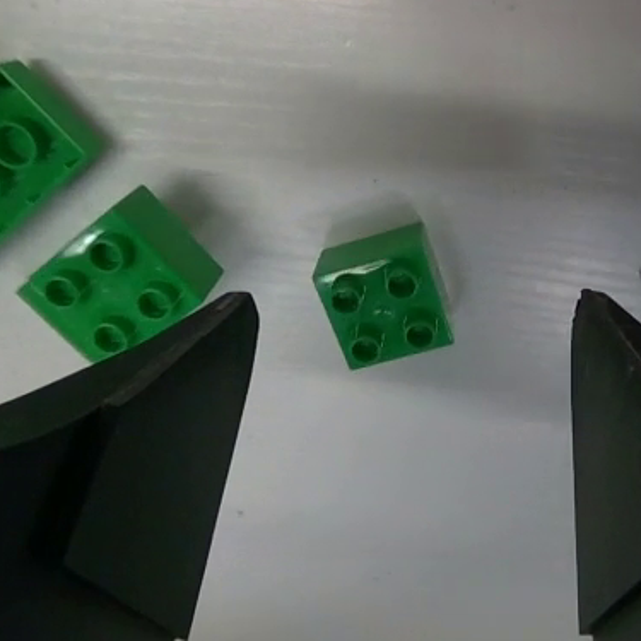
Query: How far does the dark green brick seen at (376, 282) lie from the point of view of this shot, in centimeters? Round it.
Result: 18 cm.
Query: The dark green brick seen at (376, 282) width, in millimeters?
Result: 31 mm.
